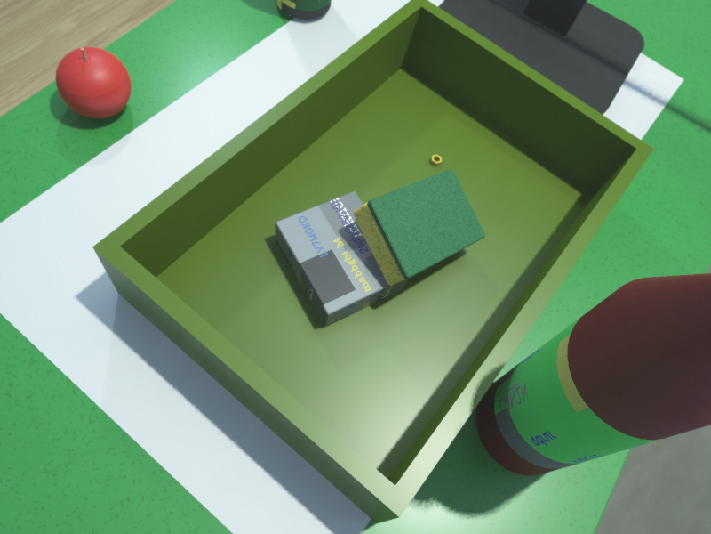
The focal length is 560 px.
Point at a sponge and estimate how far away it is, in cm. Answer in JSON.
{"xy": [419, 225], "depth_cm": 43.7}
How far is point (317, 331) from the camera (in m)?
0.447
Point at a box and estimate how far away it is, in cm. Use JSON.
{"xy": [333, 259], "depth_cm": 44.7}
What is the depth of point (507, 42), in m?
0.625
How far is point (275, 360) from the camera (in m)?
0.432
